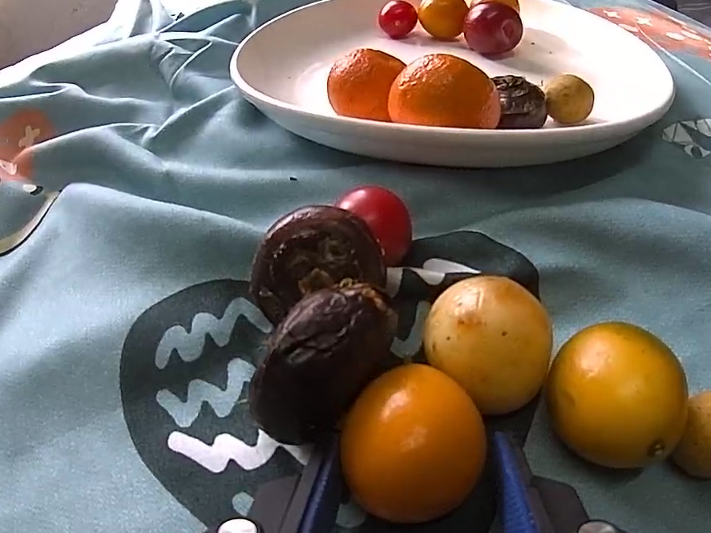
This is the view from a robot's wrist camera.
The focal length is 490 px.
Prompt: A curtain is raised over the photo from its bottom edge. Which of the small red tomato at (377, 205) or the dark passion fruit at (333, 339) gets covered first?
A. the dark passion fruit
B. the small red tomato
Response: A. the dark passion fruit

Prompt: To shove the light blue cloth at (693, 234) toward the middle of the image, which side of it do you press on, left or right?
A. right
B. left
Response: A. right

